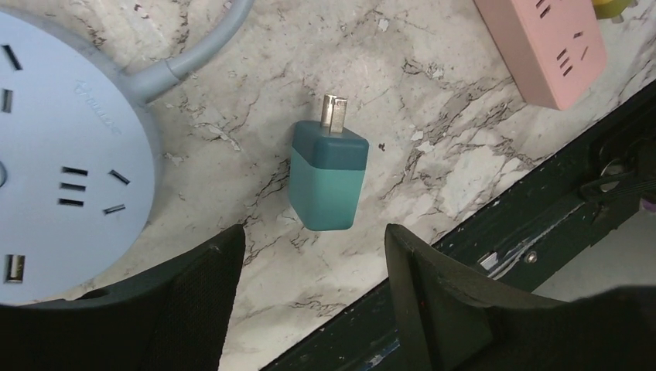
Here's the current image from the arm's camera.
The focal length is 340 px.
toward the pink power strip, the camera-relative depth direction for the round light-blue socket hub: farther
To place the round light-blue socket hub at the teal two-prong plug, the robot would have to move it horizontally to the right in the image.
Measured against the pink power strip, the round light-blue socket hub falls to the left in the image.
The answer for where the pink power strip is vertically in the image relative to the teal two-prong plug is up.
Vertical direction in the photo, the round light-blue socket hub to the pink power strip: up.
